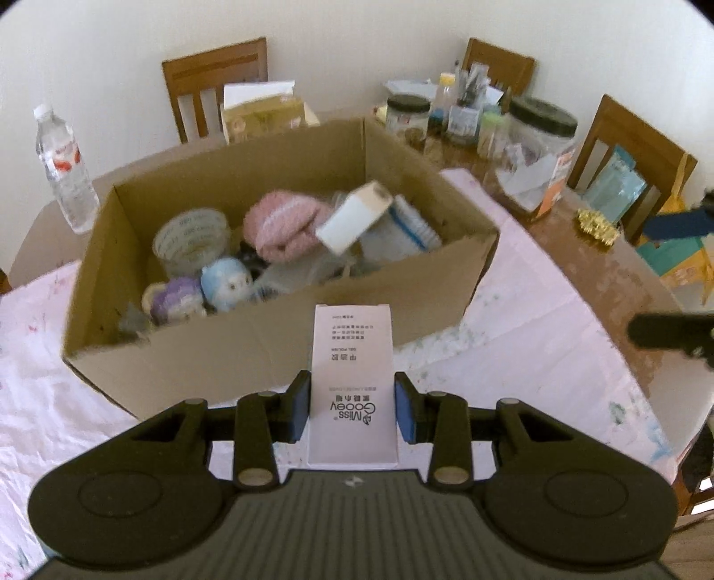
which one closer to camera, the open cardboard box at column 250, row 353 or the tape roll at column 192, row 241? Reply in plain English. That's the open cardboard box.
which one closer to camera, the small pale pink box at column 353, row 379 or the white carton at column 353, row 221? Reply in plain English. That's the small pale pink box.
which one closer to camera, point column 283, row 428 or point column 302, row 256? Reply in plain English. That's point column 283, row 428.
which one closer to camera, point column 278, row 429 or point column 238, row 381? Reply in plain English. That's point column 278, row 429.
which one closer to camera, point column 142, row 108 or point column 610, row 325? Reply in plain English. That's point column 610, row 325.
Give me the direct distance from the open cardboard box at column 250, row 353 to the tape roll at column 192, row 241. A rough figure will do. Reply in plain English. Looks like 21 centimetres.
